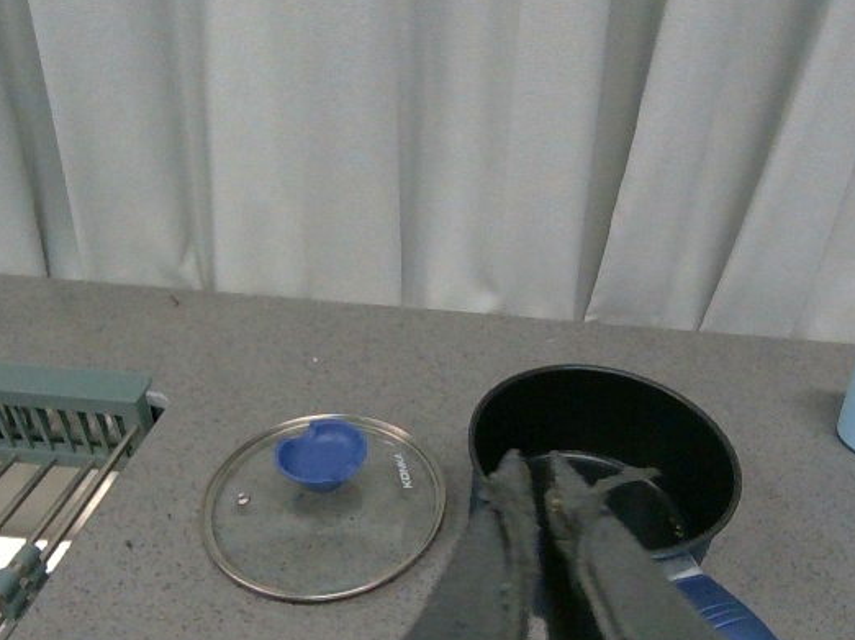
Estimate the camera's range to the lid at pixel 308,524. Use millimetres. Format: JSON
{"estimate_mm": 458}
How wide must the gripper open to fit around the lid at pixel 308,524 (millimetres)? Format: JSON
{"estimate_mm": 170}
